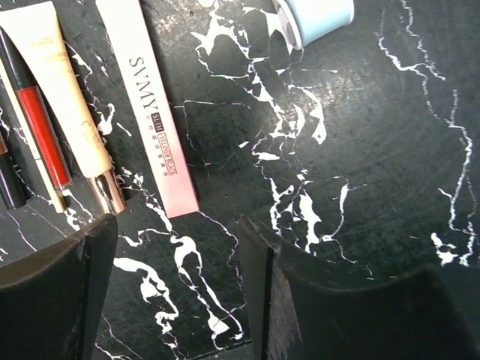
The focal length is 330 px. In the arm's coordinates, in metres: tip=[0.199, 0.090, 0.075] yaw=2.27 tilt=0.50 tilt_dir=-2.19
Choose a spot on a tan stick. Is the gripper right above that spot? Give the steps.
Tan stick: pixel (19, 106)
Spot straight below the gripper: (190, 180)
Error right in the image ≈ -0.106 m
Error up in the image ≈ 0.042 m
Image right, in the arm's axes = (cos(yaw), sin(yaw)) = (cos(2.27), sin(2.27)) = (-0.644, 0.765)
Image up, in the arm's axes = (-sin(yaw), cos(yaw)) = (-0.765, -0.644)
Move = error right × image right + error up × image up = -0.106 × (-0.644, 0.765) + 0.042 × (-0.765, -0.644) = (0.036, -0.108) m
New position = tip + move = (0.199, 0.090) + (0.036, -0.108) = (0.235, -0.018) m
Length of the move = √(0.036² + (-0.108)²) = 0.114 m
Lined up (within 0.02 m)? 0.114 ≥ 0.02, so no
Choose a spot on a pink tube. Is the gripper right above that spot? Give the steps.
Pink tube: pixel (148, 105)
Spot straight below the gripper: (190, 180)
Error right in the image ≈ -0.023 m
Error up in the image ≈ 0.046 m
Image right, in the arm's axes = (cos(yaw), sin(yaw)) = (cos(2.27), sin(2.27)) = (-0.644, 0.765)
Image up, in the arm's axes = (-sin(yaw), cos(yaw)) = (-0.765, -0.644)
Move = error right × image right + error up × image up = -0.023 × (-0.644, 0.765) + 0.046 × (-0.765, -0.644) = (-0.020, -0.047) m
New position = tip + move = (0.199, 0.090) + (-0.020, -0.047) = (0.179, 0.043) m
Length of the move = √((-0.020)² + (-0.047)²) = 0.051 m
Lined up (within 0.02 m)? 0.051 ≥ 0.02, so no
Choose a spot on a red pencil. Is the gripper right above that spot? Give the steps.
Red pencil: pixel (35, 121)
Spot straight below the gripper: (190, 180)
Error right in the image ≈ -0.094 m
Error up in the image ≈ 0.034 m
Image right, in the arm's axes = (cos(yaw), sin(yaw)) = (cos(2.27), sin(2.27)) = (-0.644, 0.765)
Image up, in the arm's axes = (-sin(yaw), cos(yaw)) = (-0.765, -0.644)
Move = error right × image right + error up × image up = -0.094 × (-0.644, 0.765) + 0.034 × (-0.765, -0.644) = (0.035, -0.094) m
New position = tip + move = (0.199, 0.090) + (0.035, -0.094) = (0.234, -0.004) m
Length of the move = √(0.035² + (-0.094)²) = 0.100 m
Lined up (within 0.02 m)? 0.100 ≥ 0.02, so no
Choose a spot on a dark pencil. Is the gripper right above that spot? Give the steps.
Dark pencil: pixel (15, 56)
Spot straight below the gripper: (190, 180)
Error right in the image ≈ -0.098 m
Error up in the image ≈ 0.071 m
Image right, in the arm's axes = (cos(yaw), sin(yaw)) = (cos(2.27), sin(2.27)) = (-0.644, 0.765)
Image up, in the arm's axes = (-sin(yaw), cos(yaw)) = (-0.765, -0.644)
Move = error right × image right + error up × image up = -0.098 × (-0.644, 0.765) + 0.071 × (-0.765, -0.644) = (0.009, -0.121) m
New position = tip + move = (0.199, 0.090) + (0.009, -0.121) = (0.208, -0.031) m
Length of the move = √(0.009² + (-0.121)²) = 0.121 m
Lined up (within 0.02 m)? 0.121 ≥ 0.02, so no
